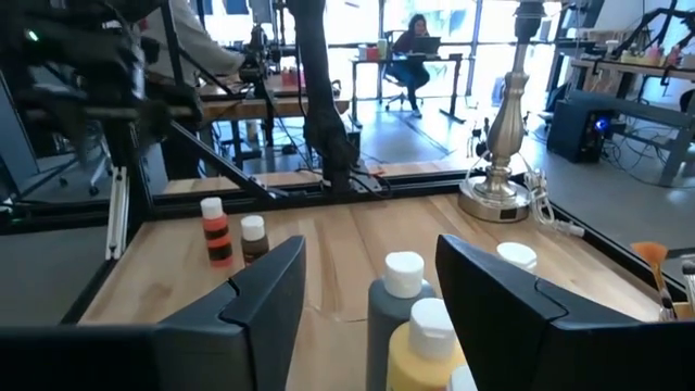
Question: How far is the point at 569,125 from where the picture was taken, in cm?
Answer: 307.6 centimetres

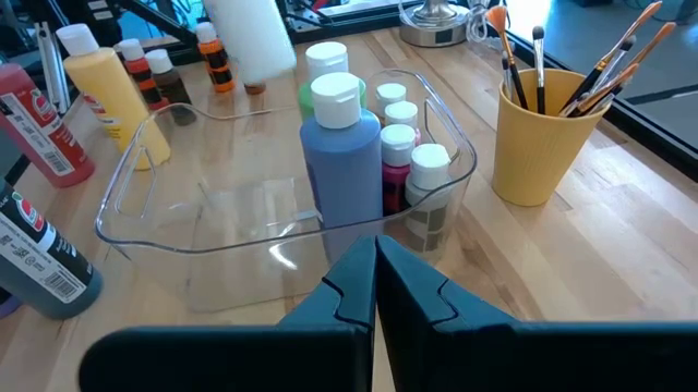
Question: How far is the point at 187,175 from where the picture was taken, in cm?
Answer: 42.1 centimetres

